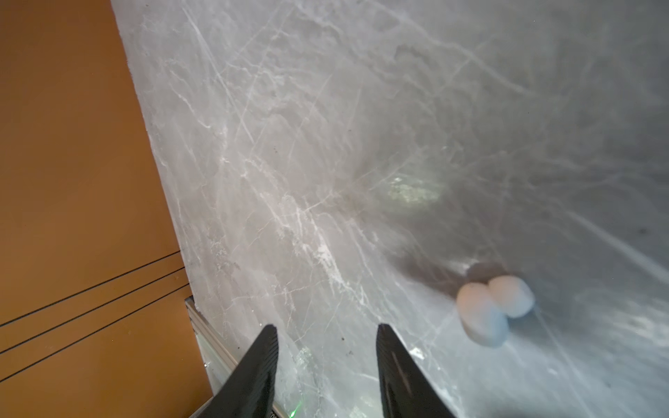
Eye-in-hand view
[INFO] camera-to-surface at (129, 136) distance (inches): 14.6
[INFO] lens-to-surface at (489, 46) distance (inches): 2.8
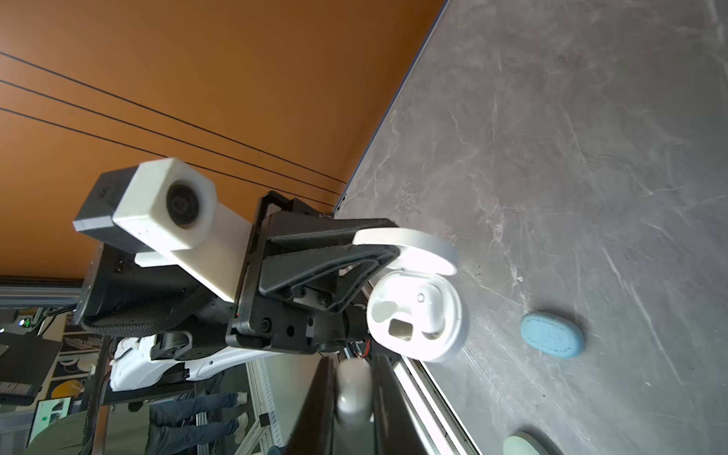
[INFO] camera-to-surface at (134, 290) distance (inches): 6.8
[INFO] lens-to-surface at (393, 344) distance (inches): 5.4
